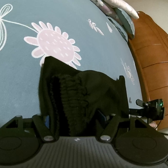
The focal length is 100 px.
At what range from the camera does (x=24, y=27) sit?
13.6 cm

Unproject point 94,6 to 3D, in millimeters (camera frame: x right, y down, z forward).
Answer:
(107, -673, 629)

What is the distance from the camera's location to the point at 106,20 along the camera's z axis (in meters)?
0.676

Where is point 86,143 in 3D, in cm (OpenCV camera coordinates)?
(0.2, 3.9, 5.5)

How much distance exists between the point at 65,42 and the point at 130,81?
490 millimetres

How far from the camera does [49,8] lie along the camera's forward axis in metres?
0.205

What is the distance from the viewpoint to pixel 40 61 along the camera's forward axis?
151 mm

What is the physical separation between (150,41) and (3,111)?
131.6 cm

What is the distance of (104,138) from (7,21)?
0.229 meters

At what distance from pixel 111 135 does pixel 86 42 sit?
283 millimetres

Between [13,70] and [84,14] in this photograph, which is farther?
[84,14]

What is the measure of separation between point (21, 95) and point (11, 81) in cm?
2.6

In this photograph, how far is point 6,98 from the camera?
0.313 ft

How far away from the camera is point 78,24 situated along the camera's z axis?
29.4 centimetres

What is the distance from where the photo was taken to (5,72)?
0.333 feet

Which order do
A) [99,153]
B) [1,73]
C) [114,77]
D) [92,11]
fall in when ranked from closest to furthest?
[99,153], [1,73], [114,77], [92,11]

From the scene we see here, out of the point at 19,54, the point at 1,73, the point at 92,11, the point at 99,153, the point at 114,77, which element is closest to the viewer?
the point at 99,153

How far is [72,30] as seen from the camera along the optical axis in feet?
0.825

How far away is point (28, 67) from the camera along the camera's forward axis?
131mm

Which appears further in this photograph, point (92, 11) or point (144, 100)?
point (144, 100)

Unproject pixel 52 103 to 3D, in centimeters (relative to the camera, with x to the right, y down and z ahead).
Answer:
(-4.5, 2.7, 12.9)

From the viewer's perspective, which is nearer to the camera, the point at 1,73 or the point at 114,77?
the point at 1,73

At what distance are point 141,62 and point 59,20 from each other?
3.131 feet
